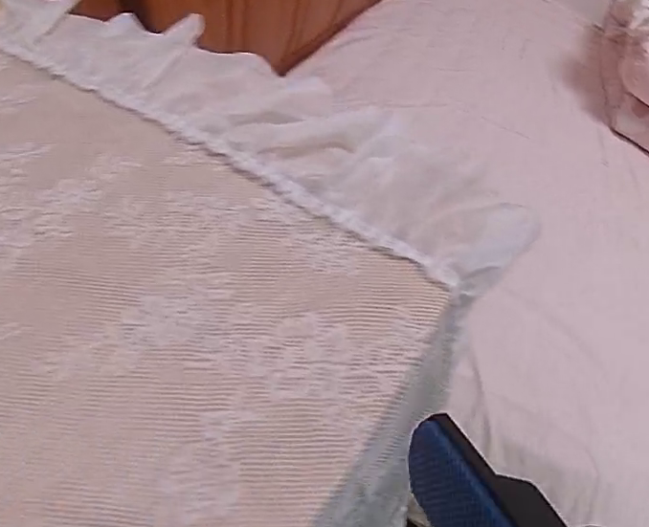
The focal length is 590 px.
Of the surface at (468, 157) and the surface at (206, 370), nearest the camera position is the surface at (206, 370).
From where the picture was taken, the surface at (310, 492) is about 22 cm away.
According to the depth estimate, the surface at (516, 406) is 65 cm from the camera.
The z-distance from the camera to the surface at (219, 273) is 28 cm.
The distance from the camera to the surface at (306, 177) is 33 cm.
